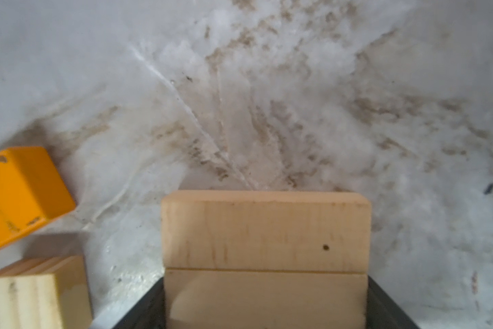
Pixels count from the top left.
Input: Based on the image, should the gripper go right or left to steer clear of the yellow-orange block near (8, 196)?
Output: right
Input: Would the gripper be moving toward the tan cube near (35, 293) if it shifted to the right? Yes or no?
Output: no
Input: Considering only the image's vertical axis, to reach the yellow-orange block near (8, 196), which way does the tan cube near (35, 293) need to move?
Output: up
